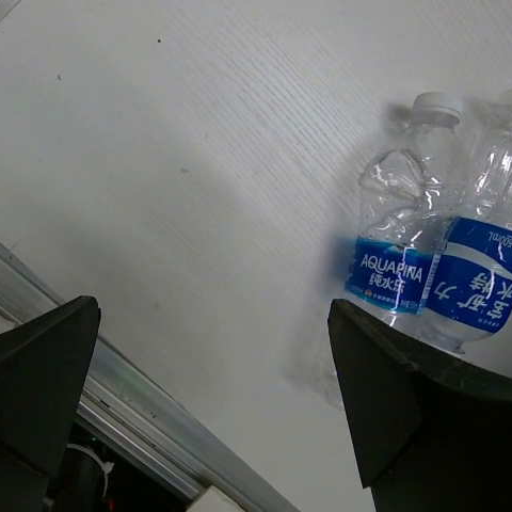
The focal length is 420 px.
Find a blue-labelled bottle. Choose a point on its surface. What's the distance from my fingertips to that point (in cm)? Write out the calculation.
Where the fingertips would meet: at (211, 307), depth ≈ 14.9 cm
Blue-labelled bottle: at (413, 181), depth ≈ 31.8 cm
Forward = object depth − fingertip depth = 31.8 − 14.9 = 16.9 cm
Right of the fingertips ≈ 14.8 cm
Down from the fingertips ≈ -7.6 cm
Straight-line distance = √(forward² + right² + down²) = √(16.9² + 14.8² + (-7.6)²) = 23.7 cm
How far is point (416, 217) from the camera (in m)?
0.323
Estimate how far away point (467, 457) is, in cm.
6.3
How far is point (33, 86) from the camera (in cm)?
28.8
